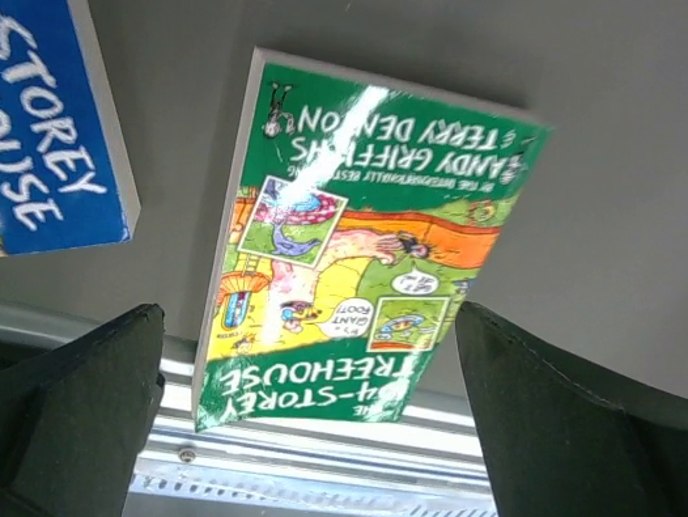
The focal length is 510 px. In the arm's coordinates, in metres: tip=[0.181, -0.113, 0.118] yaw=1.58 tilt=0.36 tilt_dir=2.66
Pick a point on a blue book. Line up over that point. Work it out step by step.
Blue book: pixel (3, 156)
Going straight down, the gripper lands at: (277, 196)
Gap right in the picture ~ -0.103 m
Gap up in the picture ~ 0.025 m
Picture right, in the arm's axes = (cos(yaw), sin(yaw)) = (cos(1.58), sin(1.58)) = (-0.009, 1.000)
Picture up, in the arm's axes = (-sin(yaw), cos(yaw)) = (-1.000, -0.009)
Move = gap right * picture right + gap up * picture up = -0.103 * (-0.009, 1.000) + 0.025 * (-1.000, -0.009) = (-0.024, -0.103) m
Goal = tip + move = (0.181, -0.113) + (-0.024, -0.103) = (0.157, -0.216) m
Distance to move = sqrt((-0.024)**2 + (-0.103)**2) = 0.106 m
Lined up before the move (within 0.02 m)? 0.106 >= 0.02, so no
